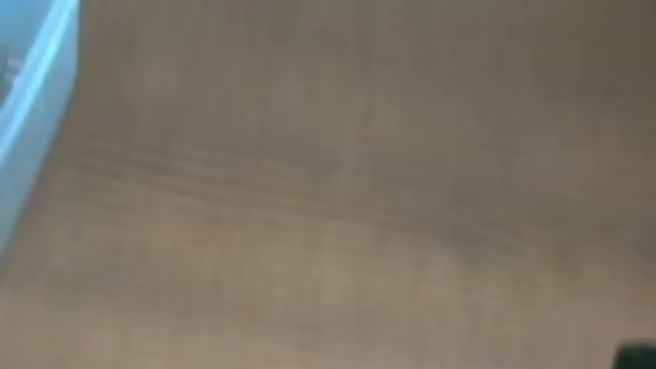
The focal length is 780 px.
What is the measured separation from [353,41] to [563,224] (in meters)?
0.150

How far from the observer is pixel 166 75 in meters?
0.414

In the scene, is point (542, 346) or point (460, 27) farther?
point (460, 27)

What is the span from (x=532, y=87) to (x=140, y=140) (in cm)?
22.9

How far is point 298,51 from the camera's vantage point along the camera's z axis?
0.441 meters

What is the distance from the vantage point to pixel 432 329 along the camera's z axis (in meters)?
0.377

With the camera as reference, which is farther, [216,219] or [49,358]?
[216,219]

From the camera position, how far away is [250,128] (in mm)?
409

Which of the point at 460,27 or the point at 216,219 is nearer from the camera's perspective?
the point at 216,219

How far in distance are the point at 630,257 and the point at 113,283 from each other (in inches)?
10.19

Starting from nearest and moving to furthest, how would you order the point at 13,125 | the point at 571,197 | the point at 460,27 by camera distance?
the point at 13,125
the point at 571,197
the point at 460,27

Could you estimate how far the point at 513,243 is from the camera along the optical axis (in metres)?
0.410

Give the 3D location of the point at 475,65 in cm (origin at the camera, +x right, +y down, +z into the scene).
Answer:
(8.5, -7.0, 46.4)

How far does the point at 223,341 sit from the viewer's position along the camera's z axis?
352mm

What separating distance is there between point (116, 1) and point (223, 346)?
208 mm

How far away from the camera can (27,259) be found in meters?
0.349

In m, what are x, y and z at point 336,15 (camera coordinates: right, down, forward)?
(0.004, -0.101, 0.461)

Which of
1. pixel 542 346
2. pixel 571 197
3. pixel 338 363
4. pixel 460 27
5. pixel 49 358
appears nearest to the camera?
pixel 49 358

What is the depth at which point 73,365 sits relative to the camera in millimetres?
332

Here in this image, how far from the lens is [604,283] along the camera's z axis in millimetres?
410

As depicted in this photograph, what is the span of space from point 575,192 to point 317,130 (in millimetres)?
141

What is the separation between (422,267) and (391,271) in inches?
0.64

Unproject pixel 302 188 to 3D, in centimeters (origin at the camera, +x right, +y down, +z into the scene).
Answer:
(-1.4, 0.1, 39.8)
